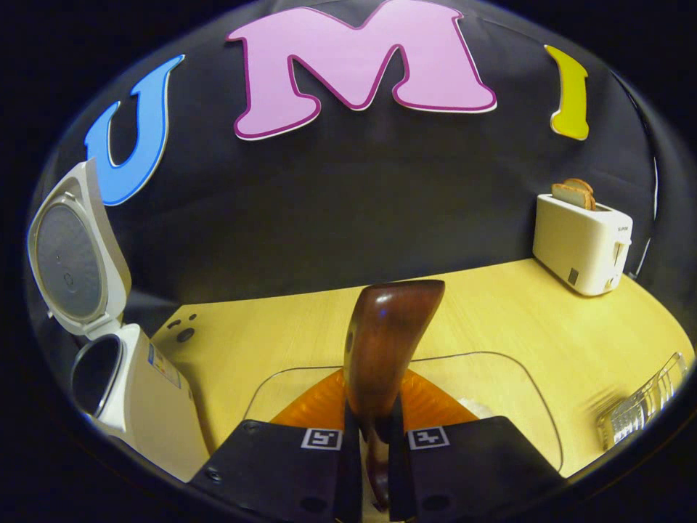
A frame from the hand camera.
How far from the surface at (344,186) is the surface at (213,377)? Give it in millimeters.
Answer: Around 401 mm
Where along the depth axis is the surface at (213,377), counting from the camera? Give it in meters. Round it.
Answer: Around 0.29 m
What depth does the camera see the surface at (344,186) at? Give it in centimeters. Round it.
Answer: Around 32 cm
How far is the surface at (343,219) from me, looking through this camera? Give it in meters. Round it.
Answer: Around 0.36 m
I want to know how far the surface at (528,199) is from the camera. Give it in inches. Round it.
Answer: Around 13 in
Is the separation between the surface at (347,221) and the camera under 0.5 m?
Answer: Yes
